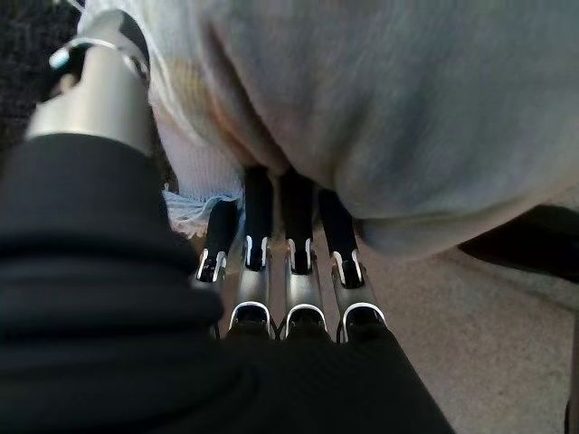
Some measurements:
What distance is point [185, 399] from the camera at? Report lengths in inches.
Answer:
About 1.8 in.
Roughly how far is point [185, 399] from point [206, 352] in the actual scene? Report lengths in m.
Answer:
About 0.008 m.
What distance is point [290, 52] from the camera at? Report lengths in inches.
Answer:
About 3.0 in.
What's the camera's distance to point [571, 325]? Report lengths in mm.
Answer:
About 311 mm.
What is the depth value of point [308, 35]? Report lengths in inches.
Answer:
About 2.8 in.
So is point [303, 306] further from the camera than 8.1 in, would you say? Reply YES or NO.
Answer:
NO.
